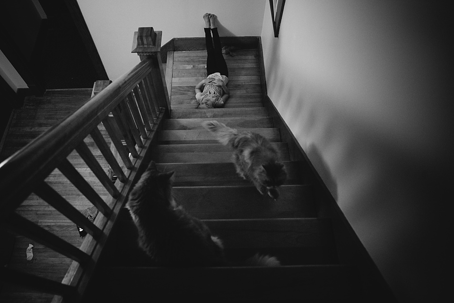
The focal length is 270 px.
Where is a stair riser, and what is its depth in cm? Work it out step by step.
Position in the image: (243, 202)
Edges: (124, 210), (313, 202)
Apparent span = sqrt((313 - 124)**2 + (210 - 202)**2) = 189 px
True span ~ 85.9 cm
Depth = focal length * true span / apparent span = 270 * 85.9 / 189 = 122.7 cm
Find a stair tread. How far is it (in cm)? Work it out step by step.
Position in the image: (244, 241)
Edges: (110, 245), (331, 237)
Apparent span = sqrt((331 - 110)**2 + (245 - 237)**2) = 221 px
True span ~ 89.0 cm
Depth = focal length * true span / apparent span = 270 * 89.0 / 221 = 108.7 cm
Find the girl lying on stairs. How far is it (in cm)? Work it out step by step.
Position in the image: (213, 69)
Edges: (212, 13), (213, 107)
Apparent span = sqrt((213 - 212)**2 + (107 - 13)**2) = 94 px
True span ~ 92.8 cm
Depth = focal length * true span / apparent span = 270 * 92.8 / 94 = 266.6 cm
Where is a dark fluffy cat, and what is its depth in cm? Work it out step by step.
Position in the image: (174, 226)
Edges: (131, 192), (277, 264)
Apparent span = sqrt((277 - 131)**2 + (264 - 192)**2) = 163 px
True span ~ 53.9 cm
Depth = focal length * true span / apparent span = 270 * 53.9 / 163 = 89.3 cm
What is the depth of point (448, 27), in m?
0.624
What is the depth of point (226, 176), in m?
1.430
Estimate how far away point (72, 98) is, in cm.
301.1
